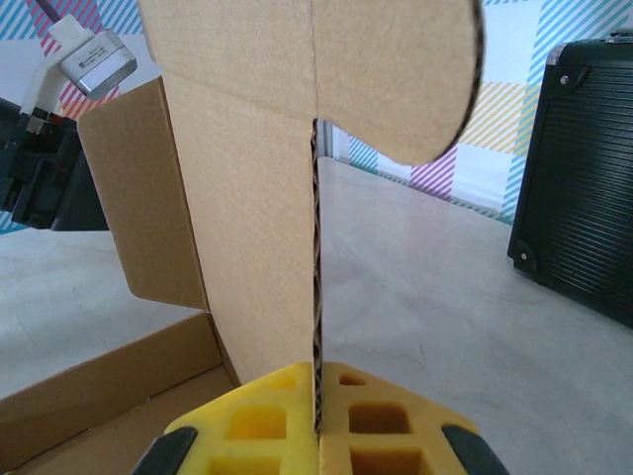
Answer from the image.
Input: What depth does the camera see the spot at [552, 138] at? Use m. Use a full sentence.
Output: From the viewpoint of this photo, the spot at [552, 138] is 0.317 m away.
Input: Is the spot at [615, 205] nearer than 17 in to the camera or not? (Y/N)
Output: Y.
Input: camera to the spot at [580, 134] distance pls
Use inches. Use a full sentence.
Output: Seen from the camera, the spot at [580, 134] lies at a depth of 11.7 in.
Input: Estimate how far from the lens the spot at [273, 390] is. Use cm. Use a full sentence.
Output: The spot at [273, 390] lies at roughly 7.6 cm from the camera.
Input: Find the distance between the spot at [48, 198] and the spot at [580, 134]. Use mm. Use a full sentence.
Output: The spot at [580, 134] lies at a distance from the spot at [48, 198] of about 373 mm.
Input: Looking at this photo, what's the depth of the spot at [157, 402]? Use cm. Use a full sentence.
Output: The spot at [157, 402] has a depth from the camera of 26.2 cm.
